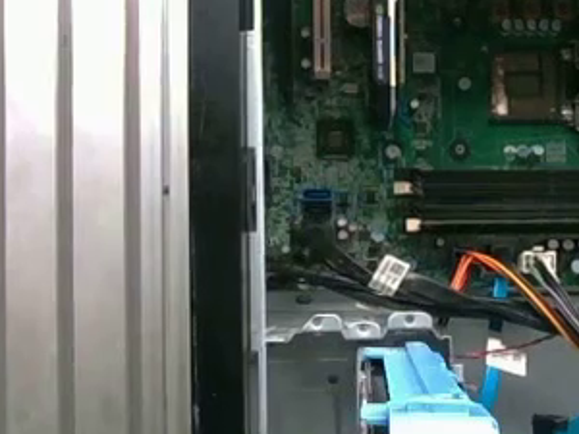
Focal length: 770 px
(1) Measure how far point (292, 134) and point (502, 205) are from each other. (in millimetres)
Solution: 127 millimetres
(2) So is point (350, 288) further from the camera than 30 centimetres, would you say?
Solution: yes
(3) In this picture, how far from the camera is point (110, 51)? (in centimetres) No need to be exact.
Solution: 48 centimetres
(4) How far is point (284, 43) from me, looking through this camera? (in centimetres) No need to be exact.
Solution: 45 centimetres
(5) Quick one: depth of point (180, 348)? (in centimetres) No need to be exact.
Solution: 46 centimetres
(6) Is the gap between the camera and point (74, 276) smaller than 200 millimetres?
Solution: no
